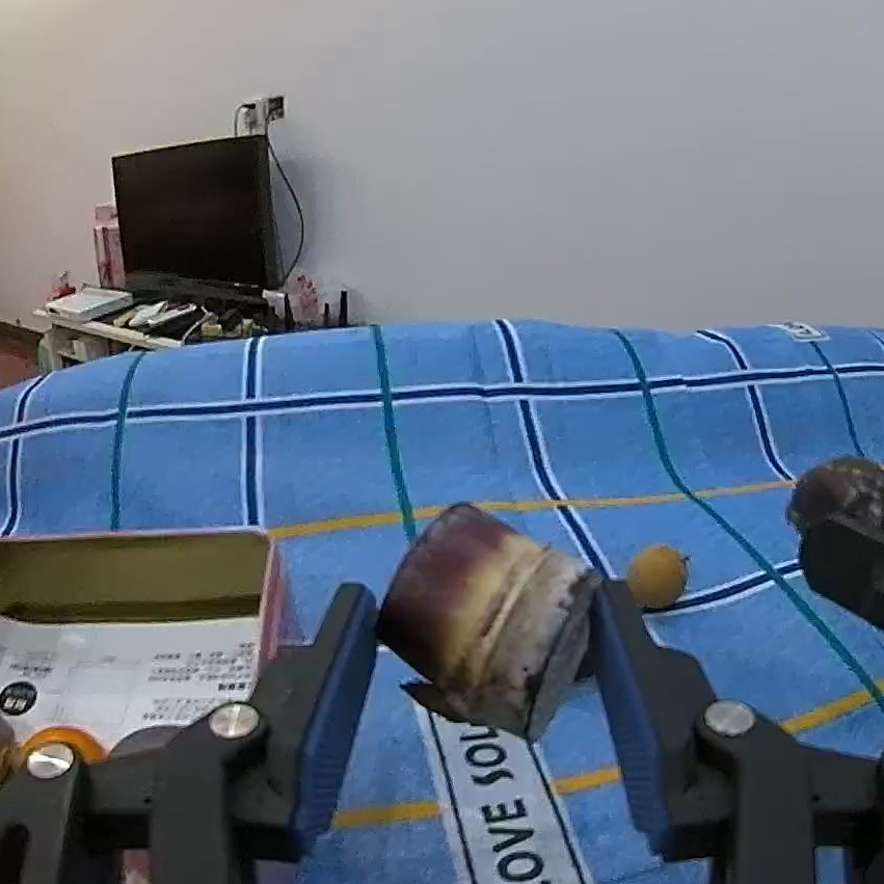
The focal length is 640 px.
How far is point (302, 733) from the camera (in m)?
0.075
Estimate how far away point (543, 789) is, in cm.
17.9
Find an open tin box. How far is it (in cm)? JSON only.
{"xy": [117, 550], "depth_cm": 21.8}
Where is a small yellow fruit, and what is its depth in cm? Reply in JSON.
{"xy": [658, 576], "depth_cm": 25.4}
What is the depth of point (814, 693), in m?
0.205
